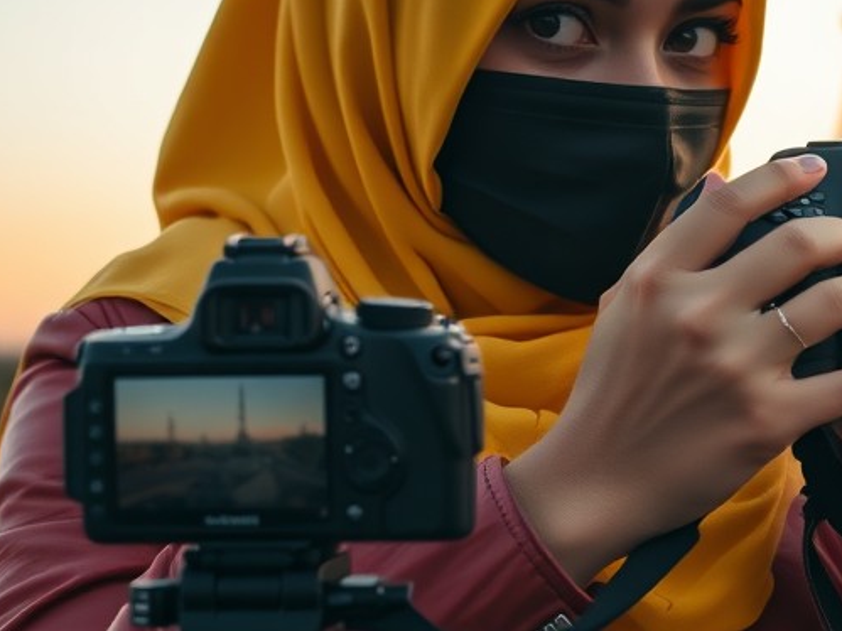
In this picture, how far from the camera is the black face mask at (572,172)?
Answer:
136 centimeters
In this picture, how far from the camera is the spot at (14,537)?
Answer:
126 centimeters
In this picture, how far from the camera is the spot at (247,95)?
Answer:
150 centimeters
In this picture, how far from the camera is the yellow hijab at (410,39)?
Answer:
138 centimeters
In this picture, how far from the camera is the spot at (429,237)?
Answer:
138 centimeters
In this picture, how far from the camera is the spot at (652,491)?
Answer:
115 centimeters
